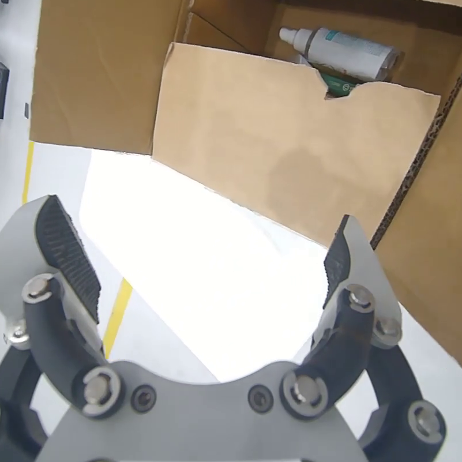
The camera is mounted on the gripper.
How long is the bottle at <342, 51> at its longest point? 14.2 cm
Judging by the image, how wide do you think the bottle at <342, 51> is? 3.9 cm
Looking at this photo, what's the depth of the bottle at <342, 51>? 29.9 cm
